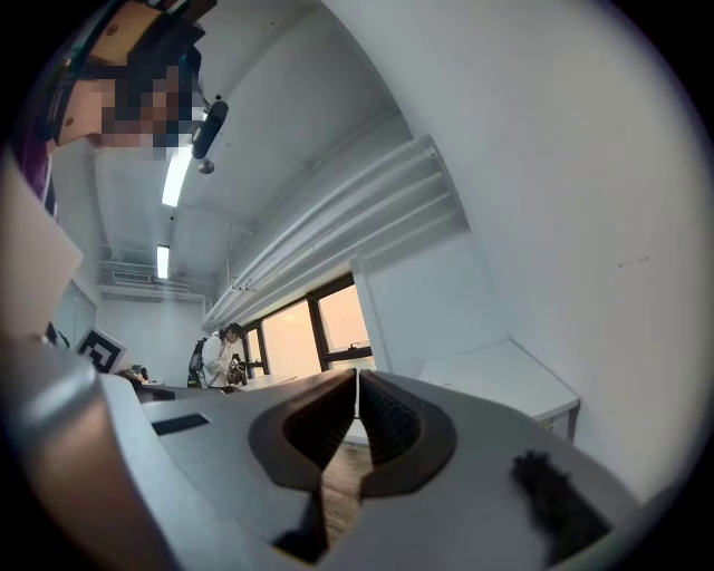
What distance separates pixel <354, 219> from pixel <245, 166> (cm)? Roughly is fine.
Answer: 180
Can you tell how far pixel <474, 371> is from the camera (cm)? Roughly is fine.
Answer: 68
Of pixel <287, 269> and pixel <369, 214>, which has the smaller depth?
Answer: pixel <369, 214>
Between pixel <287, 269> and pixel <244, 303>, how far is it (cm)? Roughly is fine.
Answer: 157
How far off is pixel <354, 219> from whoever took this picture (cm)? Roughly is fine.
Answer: 138
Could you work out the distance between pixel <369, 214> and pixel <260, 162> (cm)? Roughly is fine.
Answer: 175
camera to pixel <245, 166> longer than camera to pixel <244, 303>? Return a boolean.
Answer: false
